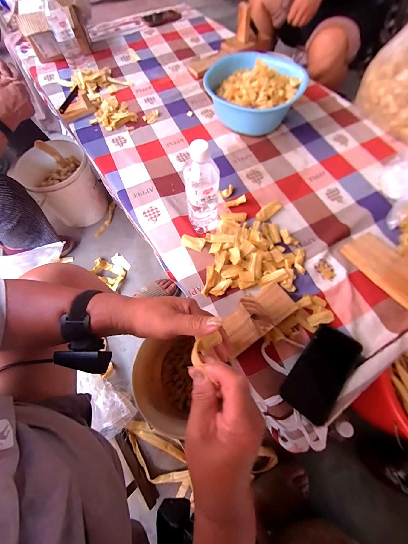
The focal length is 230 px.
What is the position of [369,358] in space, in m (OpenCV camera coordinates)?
(0.295, 0.154, 0.409)

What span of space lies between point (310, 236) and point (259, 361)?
12.06 inches

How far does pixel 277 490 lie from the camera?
0.572 metres

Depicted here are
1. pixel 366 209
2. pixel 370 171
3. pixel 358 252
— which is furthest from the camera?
pixel 370 171

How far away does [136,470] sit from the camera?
62.0cm

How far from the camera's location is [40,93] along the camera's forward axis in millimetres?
1075

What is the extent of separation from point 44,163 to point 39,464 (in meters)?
1.060

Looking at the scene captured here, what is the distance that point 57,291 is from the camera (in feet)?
1.035

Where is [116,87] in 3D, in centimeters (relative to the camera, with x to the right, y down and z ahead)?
(-30.7, -65.0, 80.6)

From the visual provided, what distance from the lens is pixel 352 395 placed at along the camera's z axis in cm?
37.9

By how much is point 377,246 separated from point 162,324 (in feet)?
1.575

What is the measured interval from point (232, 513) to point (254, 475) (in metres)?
0.550

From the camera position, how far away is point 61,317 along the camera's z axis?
29.7 centimetres

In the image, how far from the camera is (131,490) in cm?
59.3

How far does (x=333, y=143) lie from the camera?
652mm

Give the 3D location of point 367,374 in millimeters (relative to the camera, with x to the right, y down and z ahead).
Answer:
(279, 175, 392)

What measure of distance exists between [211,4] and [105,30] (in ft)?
3.717

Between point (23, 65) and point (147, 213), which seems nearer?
point (147, 213)

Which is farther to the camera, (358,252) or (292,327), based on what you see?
(358,252)

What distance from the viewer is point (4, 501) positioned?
18.4 cm

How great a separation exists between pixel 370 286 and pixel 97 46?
1283 millimetres

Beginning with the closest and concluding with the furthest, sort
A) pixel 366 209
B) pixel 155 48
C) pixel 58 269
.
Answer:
pixel 58 269
pixel 366 209
pixel 155 48

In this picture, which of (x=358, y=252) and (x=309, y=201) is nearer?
(x=358, y=252)
